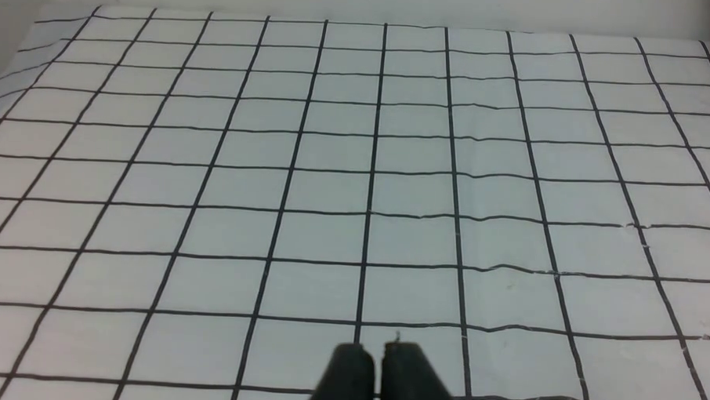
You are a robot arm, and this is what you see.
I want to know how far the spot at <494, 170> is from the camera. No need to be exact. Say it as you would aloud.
Forty centimetres
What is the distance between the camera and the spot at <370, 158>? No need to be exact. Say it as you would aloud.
Forty-one centimetres
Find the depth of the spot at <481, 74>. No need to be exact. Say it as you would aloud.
Forty-nine centimetres
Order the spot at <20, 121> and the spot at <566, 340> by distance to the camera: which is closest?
The spot at <566, 340>
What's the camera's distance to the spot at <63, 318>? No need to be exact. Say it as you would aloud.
Thirty-one centimetres
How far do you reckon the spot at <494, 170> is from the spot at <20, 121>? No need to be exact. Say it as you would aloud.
Twenty-eight centimetres
